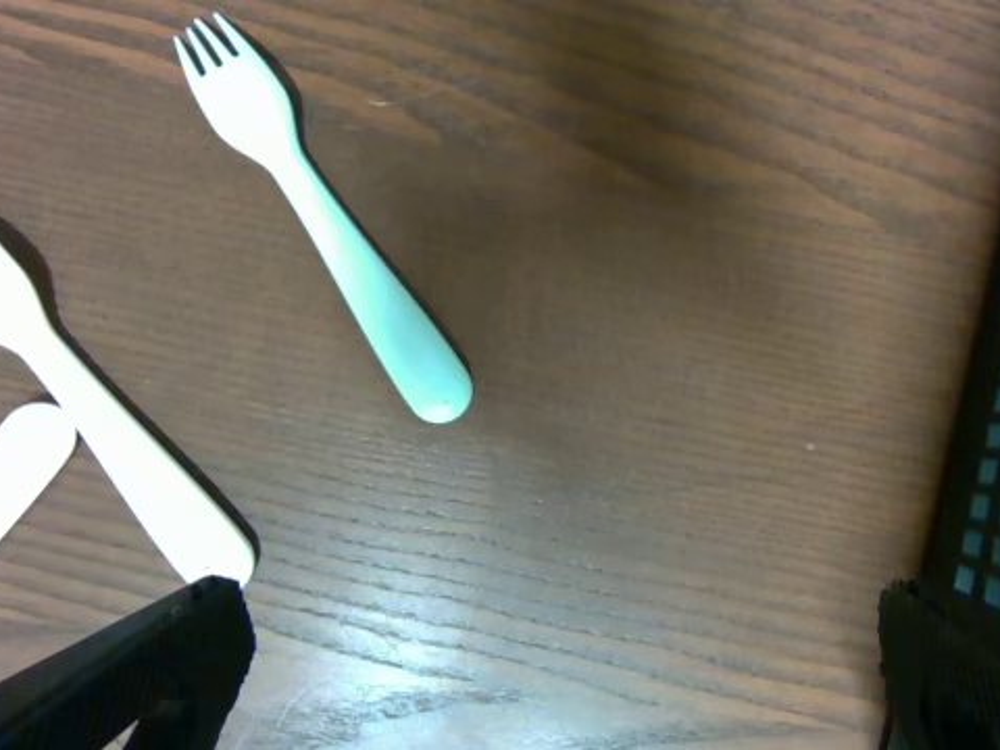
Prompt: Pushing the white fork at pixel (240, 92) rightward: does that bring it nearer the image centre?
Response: yes

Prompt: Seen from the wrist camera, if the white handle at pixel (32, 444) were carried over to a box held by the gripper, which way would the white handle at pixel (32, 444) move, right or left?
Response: right

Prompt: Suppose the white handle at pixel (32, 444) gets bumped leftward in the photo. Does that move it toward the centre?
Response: no

